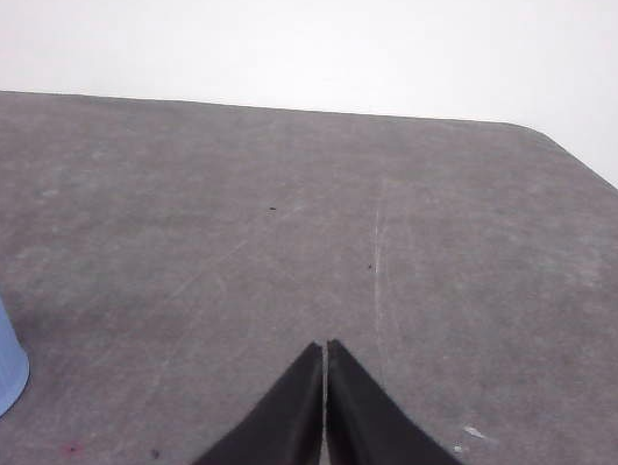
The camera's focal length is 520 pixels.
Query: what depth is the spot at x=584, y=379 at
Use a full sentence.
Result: The camera sees the spot at x=584, y=379 at a depth of 12.1 in.
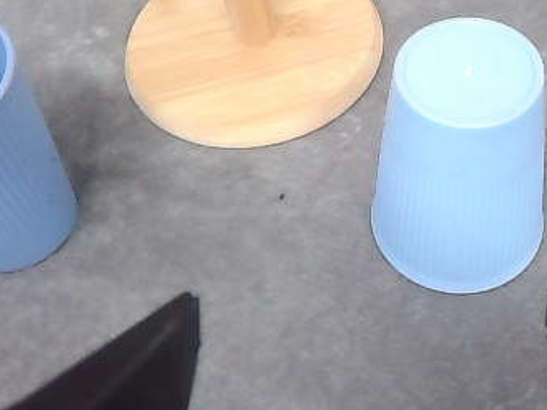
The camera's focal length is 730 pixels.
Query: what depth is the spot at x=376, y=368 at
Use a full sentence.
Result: The camera sees the spot at x=376, y=368 at a depth of 12.8 in.
